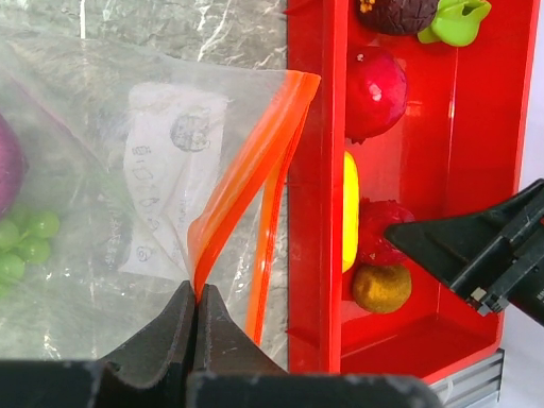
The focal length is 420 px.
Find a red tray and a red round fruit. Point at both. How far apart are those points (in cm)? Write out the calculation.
Red tray: at (447, 160), depth ≈ 50.8 cm
Red round fruit: at (376, 80), depth ≈ 33.2 cm
Gap across the image ≈ 15.8 cm
Depth gap = 50.8 − 33.2 = 17.6 cm
Distance = √(gap across the image² + depth gap²) = √(15.8² + 17.6²) = 23.7 cm
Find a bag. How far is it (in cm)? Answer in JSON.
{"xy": [152, 150], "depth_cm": 31.9}
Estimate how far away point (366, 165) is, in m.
0.436
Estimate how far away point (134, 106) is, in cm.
30.9
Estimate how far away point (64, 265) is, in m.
0.301
